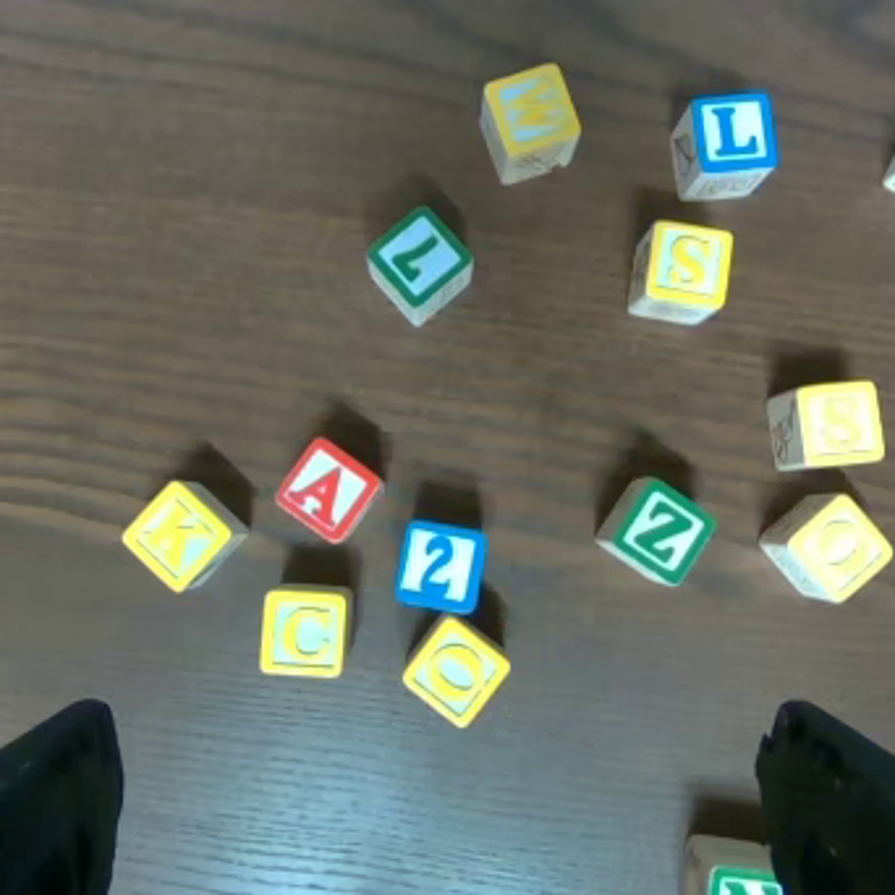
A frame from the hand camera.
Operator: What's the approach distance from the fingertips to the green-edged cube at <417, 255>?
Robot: Roughly 0.248 metres
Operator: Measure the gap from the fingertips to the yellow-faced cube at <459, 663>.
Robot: Roughly 0.217 metres
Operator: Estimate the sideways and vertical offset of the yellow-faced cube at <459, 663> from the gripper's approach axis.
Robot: Right by 0.010 metres, down by 0.132 metres
